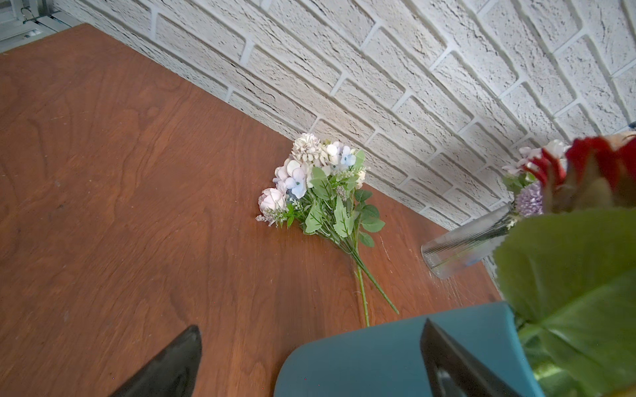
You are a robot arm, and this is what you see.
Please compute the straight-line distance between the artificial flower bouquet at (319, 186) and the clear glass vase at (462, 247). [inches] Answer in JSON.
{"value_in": 14.6}
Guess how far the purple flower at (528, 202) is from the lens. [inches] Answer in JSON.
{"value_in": 12.8}
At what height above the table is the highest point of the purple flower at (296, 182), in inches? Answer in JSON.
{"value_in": 2.8}
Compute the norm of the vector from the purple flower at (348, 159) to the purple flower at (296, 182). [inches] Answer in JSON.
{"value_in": 4.1}
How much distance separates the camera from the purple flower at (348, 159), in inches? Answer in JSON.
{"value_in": 14.7}
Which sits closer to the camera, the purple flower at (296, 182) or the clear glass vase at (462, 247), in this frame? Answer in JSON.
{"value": "purple flower"}
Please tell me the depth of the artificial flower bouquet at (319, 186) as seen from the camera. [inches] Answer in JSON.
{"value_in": 13.2}
